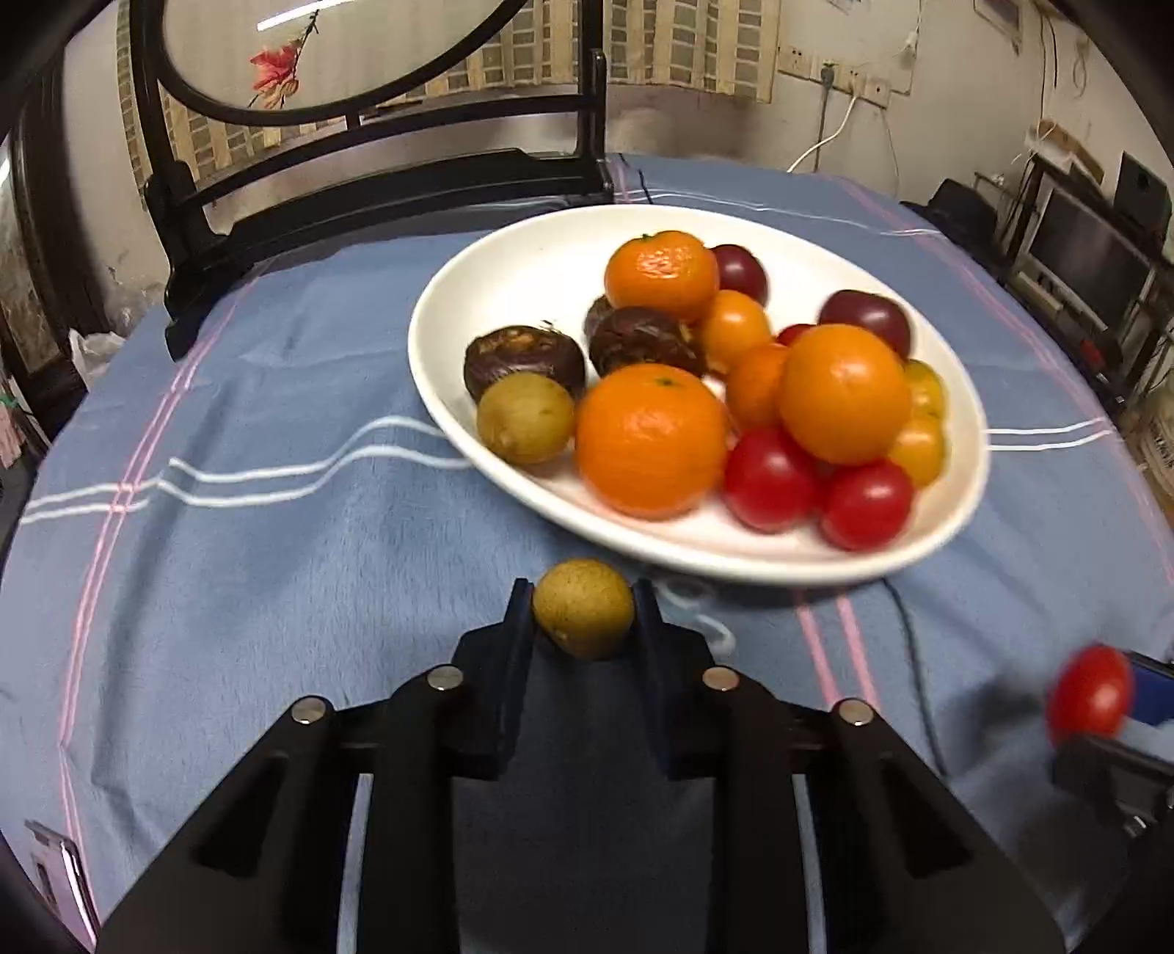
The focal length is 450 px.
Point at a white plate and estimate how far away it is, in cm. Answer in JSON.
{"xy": [540, 269], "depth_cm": 22.2}
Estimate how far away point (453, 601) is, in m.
0.126
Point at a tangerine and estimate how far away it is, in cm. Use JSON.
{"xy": [650, 428], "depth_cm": 11.5}
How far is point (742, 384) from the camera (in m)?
0.140
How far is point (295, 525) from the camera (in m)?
0.141
